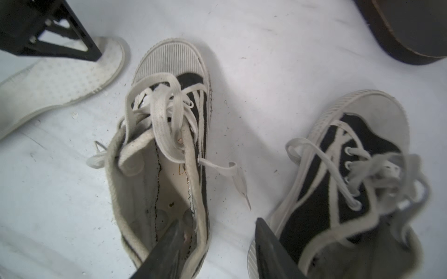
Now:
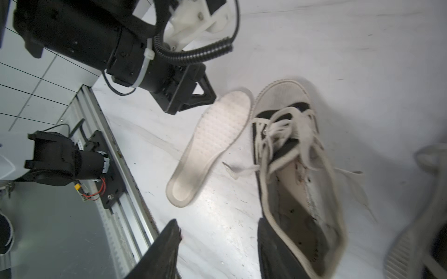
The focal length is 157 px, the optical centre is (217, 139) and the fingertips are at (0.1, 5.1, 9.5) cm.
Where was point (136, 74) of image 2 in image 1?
out of view
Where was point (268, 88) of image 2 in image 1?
[158, 45]
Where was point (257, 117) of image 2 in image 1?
[136, 82]
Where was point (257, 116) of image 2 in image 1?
[137, 81]
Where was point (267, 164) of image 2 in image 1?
[116, 150]
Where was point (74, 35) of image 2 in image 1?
out of view
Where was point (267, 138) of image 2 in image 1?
[126, 113]
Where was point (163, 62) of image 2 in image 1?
out of view
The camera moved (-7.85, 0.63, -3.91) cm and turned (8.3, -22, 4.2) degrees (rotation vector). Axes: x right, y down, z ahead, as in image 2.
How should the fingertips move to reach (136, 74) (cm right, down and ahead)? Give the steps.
Same point in image 1: out of view, so can't triangulate
Estimated depth: about 17.1 cm
Right of the camera: about -8.8 cm
Down from the camera: about -6.6 cm
From the fingertips = (right, down, depth) - fingertips = (-8.8, -6.6, 17.1) - (0.1, 5.1, 9.5) = (-8.9, -11.7, 7.6) cm
Is that point where the fingertips would close? no
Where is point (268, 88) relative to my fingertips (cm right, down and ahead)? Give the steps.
Same point in image 1: (158, 45)
Lens distortion: small
Corrected for the turn = (158, 45) rotated by (-8.3, 22, -4.2) degrees = (218, 81)
Disparity in x = 218 - 268 = -50 px
Pixels from centre = 218 - 217 = 1 px
Depth = (focal length * move right - pixels from centre * move ahead) / disparity = (157 * (-7.85) - 1 * (-3.91)) / (-50) = (-1232.45 - (-3.91)) / (-50) = -1228.54 / (-50) = 24.6 cm
Right of the camera: about 8.0 cm
Down from the camera: about -7.5 cm
From the fingertips = (right, down, depth) - fingertips = (8.0, -7.5, 24.6) - (0.1, 5.1, 9.5) = (7.9, -12.6, 15.1) cm
Is that point where the fingertips would close? no
